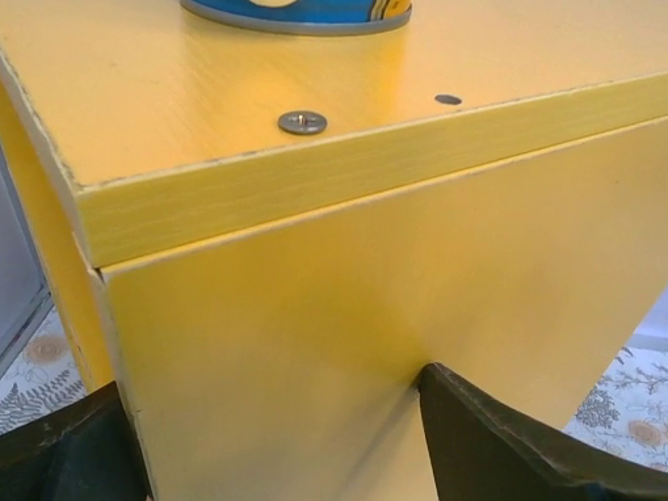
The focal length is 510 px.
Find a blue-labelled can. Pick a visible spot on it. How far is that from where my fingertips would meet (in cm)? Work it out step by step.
Where the fingertips would meet: at (288, 375), depth ≈ 14.9 cm
Blue-labelled can: at (313, 12), depth ≈ 11.6 cm
Ahead = object depth - fingertip depth = 11.6 - 14.9 = -3.3 cm
Right of the fingertips ≈ 0.6 cm
Down from the fingertips ≈ -8.7 cm
Total distance = √(ahead² + right² + down²) = √((-3.3)² + 0.6² + (-8.7)²) = 9.3 cm
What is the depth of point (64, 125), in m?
0.078
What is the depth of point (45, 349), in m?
0.498
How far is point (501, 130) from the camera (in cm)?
10.0
